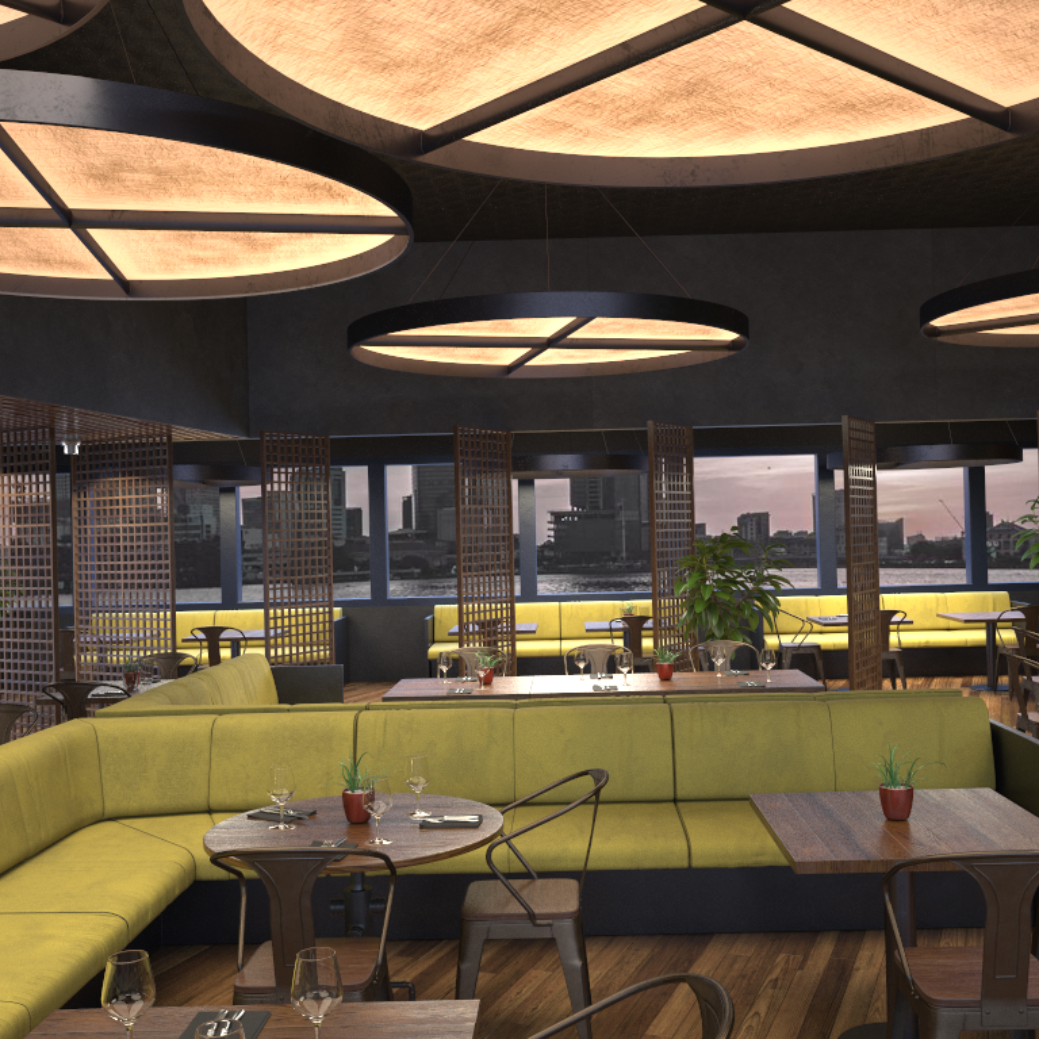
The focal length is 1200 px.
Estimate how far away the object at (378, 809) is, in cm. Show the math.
Opposite edges: (377, 775), (377, 845)
True size ≈ 22.5 cm
Size in the image = 845 − 775 = 70 px
Depth = focal length × true size ÷ size in the image = 1200 × 22.5 ÷ 70 = 385.7 cm
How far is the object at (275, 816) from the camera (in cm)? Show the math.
Opposite edges: (247, 814), (314, 816)
True size ≈ 24.0 cm
Size in the image = √((314 − 247)² + (816 − 814)²) = 67 px
Depth = focal length × true size ÷ size in the image = 1200 × 24.0 ÷ 67 = 429.9 cm
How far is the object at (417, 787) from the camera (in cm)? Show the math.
Opposite edges: (416, 755), (417, 819)
True size ≈ 22.7 cm
Size in the image = √((417 − 416)² + (819 − 755)²) = 64 px
Depth = focal length × true size ÷ size in the image = 1200 × 22.7 ÷ 64 = 425.6 cm
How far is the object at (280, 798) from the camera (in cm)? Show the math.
Opposite edges: (282, 766), (282, 830)
True size ≈ 22.1 cm
Size in the image = 830 − 766 = 64 px
Depth = focal length × true size ÷ size in the image = 1200 × 22.1 ÷ 64 = 414.4 cm
